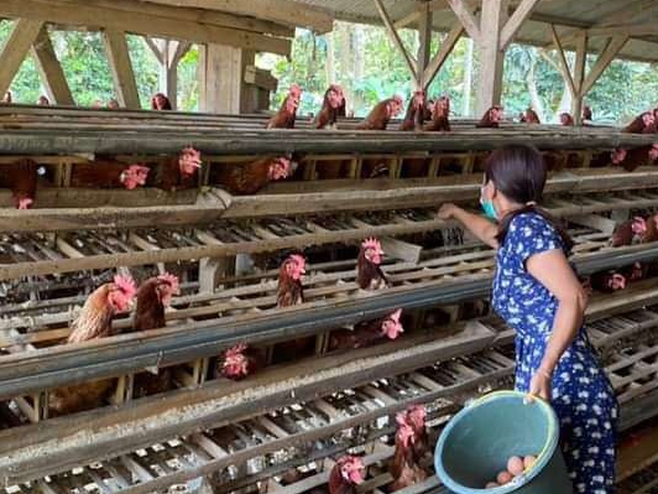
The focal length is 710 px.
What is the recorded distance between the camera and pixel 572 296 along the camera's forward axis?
2242 mm

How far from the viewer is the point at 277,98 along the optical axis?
56.6 feet

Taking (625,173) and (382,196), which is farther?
(625,173)

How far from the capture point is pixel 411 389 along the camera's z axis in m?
3.09

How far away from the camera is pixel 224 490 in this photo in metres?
2.56

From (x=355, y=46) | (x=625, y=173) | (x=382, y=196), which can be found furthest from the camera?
(x=355, y=46)

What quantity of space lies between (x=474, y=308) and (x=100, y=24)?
2.31m

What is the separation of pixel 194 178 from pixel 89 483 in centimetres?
108

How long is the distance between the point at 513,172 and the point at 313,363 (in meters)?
1.05

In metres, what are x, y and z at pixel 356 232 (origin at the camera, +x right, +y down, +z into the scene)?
(0.11, -0.06, 2.92)

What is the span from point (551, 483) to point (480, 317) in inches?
55.2

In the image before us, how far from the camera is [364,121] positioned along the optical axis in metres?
4.11

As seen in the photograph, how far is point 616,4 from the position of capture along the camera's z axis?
13010mm

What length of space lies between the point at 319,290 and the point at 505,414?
93 cm

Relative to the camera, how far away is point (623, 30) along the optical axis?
13.1 meters

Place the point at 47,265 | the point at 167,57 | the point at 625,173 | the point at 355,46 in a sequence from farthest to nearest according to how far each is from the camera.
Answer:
the point at 355,46, the point at 167,57, the point at 625,173, the point at 47,265

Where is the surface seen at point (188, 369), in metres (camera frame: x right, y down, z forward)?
(-0.51, 0.44, 2.57)

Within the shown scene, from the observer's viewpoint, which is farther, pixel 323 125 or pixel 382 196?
pixel 323 125

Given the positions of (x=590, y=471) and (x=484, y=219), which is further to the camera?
(x=484, y=219)

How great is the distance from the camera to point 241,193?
2707 mm

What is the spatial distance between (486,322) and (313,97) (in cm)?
1738

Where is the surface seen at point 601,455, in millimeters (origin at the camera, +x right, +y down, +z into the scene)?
(944, 721, 2530)

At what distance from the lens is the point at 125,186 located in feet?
7.76
